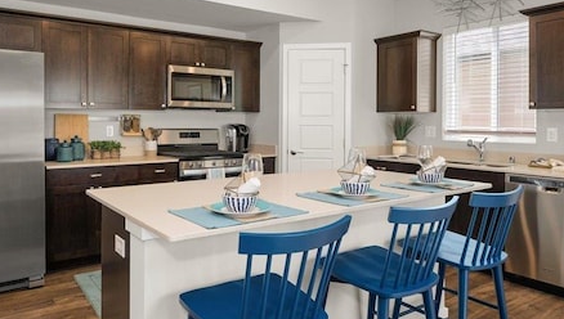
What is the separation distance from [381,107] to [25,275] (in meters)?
3.77

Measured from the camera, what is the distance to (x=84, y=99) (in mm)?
3995

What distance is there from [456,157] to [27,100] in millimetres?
3970

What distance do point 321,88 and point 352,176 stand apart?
2.73m

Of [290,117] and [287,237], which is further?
[290,117]

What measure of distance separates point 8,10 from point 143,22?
1368 mm

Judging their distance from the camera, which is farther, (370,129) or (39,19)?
(370,129)

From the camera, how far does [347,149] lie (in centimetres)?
483

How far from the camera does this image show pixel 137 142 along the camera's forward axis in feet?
15.4

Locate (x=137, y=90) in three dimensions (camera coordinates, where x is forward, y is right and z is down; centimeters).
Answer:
(431, -145, -69)

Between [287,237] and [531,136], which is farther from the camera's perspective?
[531,136]

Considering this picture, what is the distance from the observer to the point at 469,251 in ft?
8.11

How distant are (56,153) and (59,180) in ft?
1.54

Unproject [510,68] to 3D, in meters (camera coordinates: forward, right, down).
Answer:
(4.22, 2.13, -0.86)

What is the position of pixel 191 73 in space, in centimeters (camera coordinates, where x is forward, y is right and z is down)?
(464, -98, -92)

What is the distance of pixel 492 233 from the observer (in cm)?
258

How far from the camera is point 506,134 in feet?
14.1

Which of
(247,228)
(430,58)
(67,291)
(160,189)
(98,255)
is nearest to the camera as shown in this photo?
(247,228)

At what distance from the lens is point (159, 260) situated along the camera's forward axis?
5.83 ft

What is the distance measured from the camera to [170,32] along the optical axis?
447 centimetres

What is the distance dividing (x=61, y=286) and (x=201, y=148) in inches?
85.1

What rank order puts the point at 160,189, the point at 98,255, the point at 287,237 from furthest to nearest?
the point at 98,255
the point at 160,189
the point at 287,237

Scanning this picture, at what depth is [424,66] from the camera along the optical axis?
15.4 ft
